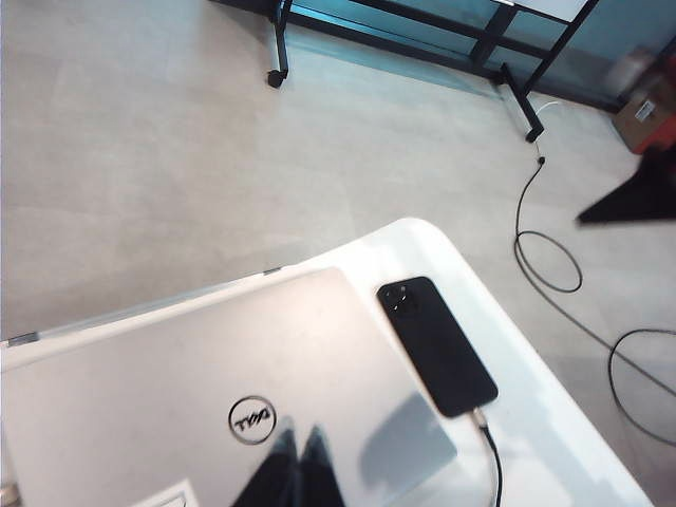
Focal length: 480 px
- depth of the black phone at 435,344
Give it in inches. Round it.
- about 21in
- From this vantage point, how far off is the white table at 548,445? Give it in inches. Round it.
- about 20in
